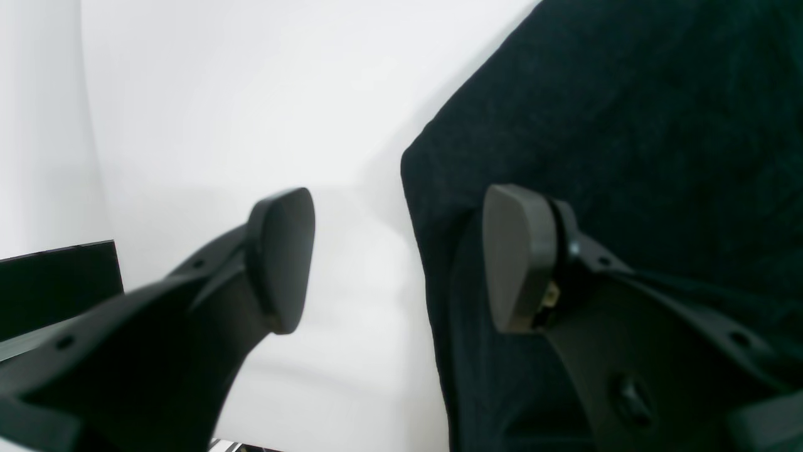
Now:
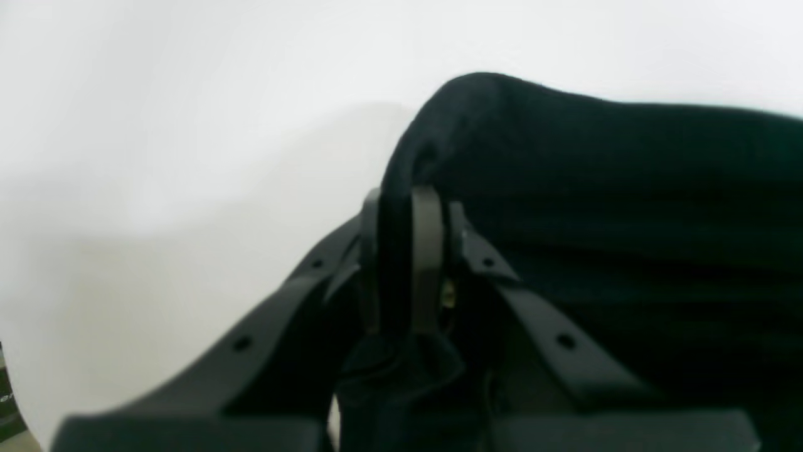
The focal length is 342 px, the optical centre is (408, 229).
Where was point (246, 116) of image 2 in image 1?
[318, 150]
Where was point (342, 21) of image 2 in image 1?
[392, 66]
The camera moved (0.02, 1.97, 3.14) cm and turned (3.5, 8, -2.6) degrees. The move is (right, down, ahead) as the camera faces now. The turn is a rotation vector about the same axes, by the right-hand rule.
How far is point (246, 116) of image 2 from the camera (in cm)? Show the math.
Same point in image 1: (318, 150)
Lens distortion: small
With the camera's turn undone = (318, 150) rotated by (-3.5, -8, 2.6) degrees = (270, 163)
Disparity in y = 163 - 116 = 47 px
Pixels from centre = 163 - 229 = -66 px
Depth = (focal length * move down - pixels from centre * move ahead) / disparity = (342 * 1.97 - (-66) * 3.14) / 47 = (673.74 - (-207.24)) / 47 = 880.98 / 47 = 18.7 cm
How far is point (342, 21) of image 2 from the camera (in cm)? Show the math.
Same point in image 1: (392, 66)
Lens distortion: small
With the camera's turn undone = (392, 66) rotated by (-3.5, -8, 2.6) degrees = (352, 87)
Disparity in y = 87 - 21 = 66 px
Pixels from centre = 87 - 229 = -142 px
Depth = (focal length * move down - pixels from centre * move ahead) / disparity = (342 * 1.97 - (-142) * 3.14) / 66 = (673.74 - (-445.88)) / 66 = 1119.62 / 66 = 17.0 cm
